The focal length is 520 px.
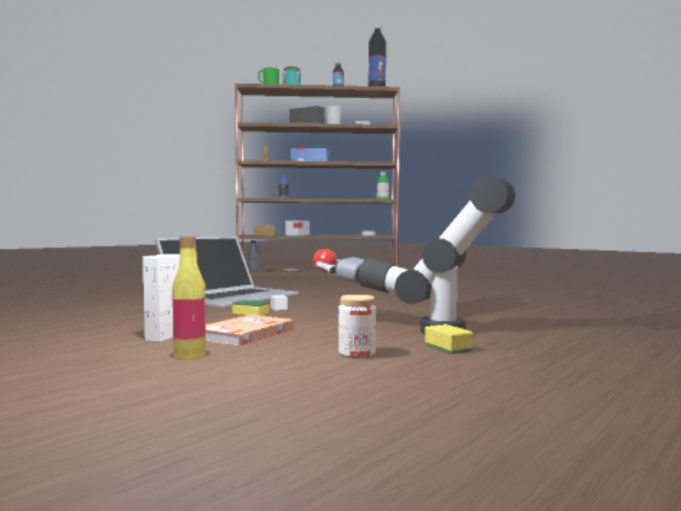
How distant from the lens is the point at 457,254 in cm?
114.8

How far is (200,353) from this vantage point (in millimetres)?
983

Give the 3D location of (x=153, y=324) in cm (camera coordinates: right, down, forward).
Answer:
(-40.4, 15.0, 112.3)

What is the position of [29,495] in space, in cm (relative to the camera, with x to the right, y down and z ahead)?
(-29.4, 22.8, 49.3)

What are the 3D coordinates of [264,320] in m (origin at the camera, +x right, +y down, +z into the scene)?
(-0.182, 0.156, 1.234)

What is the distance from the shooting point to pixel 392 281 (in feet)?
3.999

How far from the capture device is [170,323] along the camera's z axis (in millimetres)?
1155

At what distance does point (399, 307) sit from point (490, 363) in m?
0.639

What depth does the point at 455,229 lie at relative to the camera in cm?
114.2

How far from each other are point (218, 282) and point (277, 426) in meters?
1.257

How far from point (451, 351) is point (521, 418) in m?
0.335

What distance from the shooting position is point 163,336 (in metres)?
1.132

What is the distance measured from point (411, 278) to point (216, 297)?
0.771 m

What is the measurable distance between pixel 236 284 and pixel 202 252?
17.1 cm

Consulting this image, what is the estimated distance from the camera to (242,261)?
1.986m

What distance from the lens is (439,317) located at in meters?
1.175

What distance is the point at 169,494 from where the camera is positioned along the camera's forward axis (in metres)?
0.493
